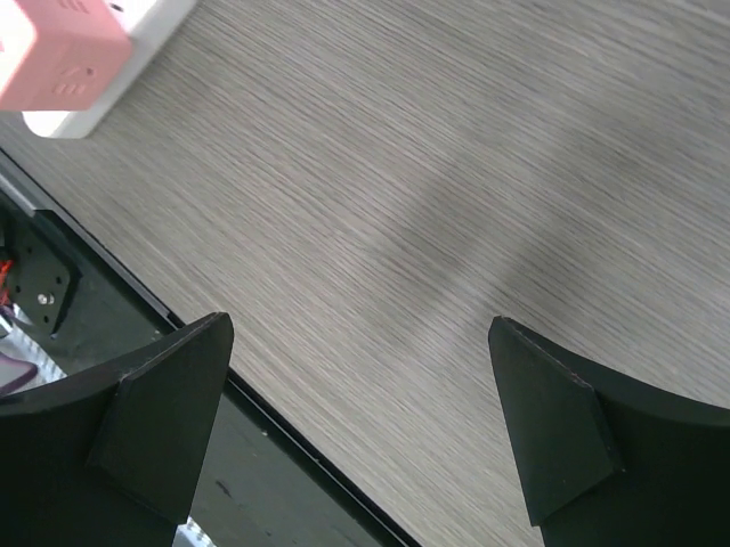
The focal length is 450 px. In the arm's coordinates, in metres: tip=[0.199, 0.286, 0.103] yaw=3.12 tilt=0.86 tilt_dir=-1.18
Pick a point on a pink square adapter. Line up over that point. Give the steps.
Pink square adapter: at (64, 48)
Where the gripper would land: (434, 291)
Gap right in the picture ≈ -0.172 m
Gap up in the picture ≈ 0.121 m
Picture right, in the arm's axes = (cos(yaw), sin(yaw)) = (cos(3.12), sin(3.12)) = (-1.000, 0.022)
Picture up, in the arm's axes = (-sin(yaw), cos(yaw)) = (-0.022, -1.000)
Move = gap right × picture right + gap up × picture up = -0.172 × (-1.000, 0.022) + 0.121 × (-0.022, -1.000) = (0.169, -0.125) m
New position = tip + move = (0.199, 0.286) + (0.169, -0.125) = (0.368, 0.161) m
Distance to move = √(0.169² + (-0.125)²) = 0.210 m
Already lined up (within 0.02 m)? 0.210 ≥ 0.02, so no
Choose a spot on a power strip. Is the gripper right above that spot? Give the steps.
Power strip: at (151, 22)
Where the gripper would land: (434, 291)
Gap right in the picture ≈ -0.161 m
Gap up in the picture ≈ 0.150 m
Picture right, in the arm's axes = (cos(yaw), sin(yaw)) = (cos(3.12), sin(3.12)) = (-1.000, 0.022)
Picture up, in the arm's axes = (-sin(yaw), cos(yaw)) = (-0.022, -1.000)
Move = gap right × picture right + gap up × picture up = -0.161 × (-1.000, 0.022) + 0.150 × (-0.022, -1.000) = (0.158, -0.154) m
New position = tip + move = (0.199, 0.286) + (0.158, -0.154) = (0.357, 0.132) m
Distance to move = √(0.158² + (-0.154)²) = 0.221 m
Lined up (within 0.02 m)? 0.221 ≥ 0.02, so no
